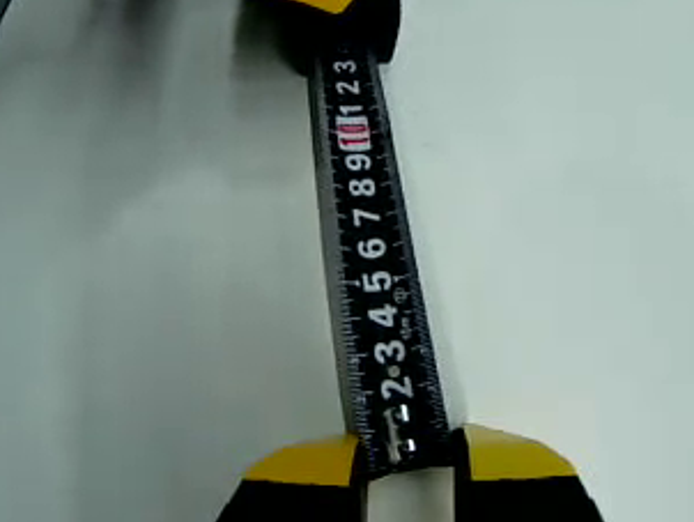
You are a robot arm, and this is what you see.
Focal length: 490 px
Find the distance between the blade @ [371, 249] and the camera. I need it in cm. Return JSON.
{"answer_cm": 13.1}
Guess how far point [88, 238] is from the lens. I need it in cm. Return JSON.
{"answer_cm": 16.4}
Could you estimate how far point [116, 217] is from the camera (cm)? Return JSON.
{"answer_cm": 16.5}
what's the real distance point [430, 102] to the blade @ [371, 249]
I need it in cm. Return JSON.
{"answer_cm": 6.8}
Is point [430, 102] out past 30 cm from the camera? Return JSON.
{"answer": false}
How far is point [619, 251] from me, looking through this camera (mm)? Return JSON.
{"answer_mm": 141}
